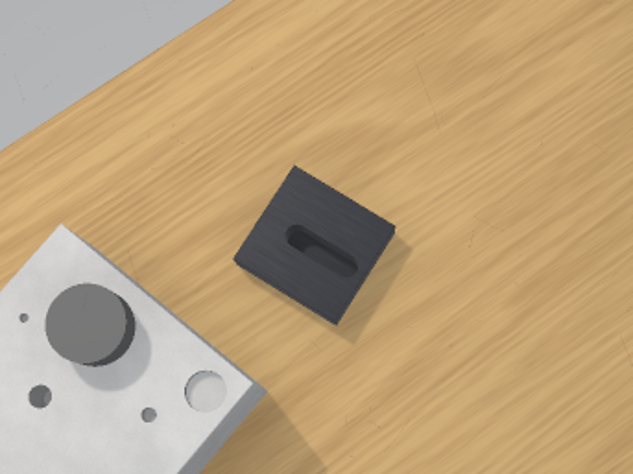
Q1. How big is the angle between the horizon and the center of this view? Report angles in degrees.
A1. 77

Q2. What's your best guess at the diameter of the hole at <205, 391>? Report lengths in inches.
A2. 1

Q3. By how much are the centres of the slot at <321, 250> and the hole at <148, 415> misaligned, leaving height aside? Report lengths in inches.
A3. 6

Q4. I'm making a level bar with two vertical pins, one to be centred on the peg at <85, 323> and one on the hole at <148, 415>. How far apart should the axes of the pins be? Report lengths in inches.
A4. 2

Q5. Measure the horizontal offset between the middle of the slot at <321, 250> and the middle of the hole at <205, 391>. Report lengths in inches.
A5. 4

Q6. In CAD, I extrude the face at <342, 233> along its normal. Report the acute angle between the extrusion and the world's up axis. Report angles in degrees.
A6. 1

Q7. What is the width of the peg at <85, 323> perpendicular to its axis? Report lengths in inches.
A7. 2

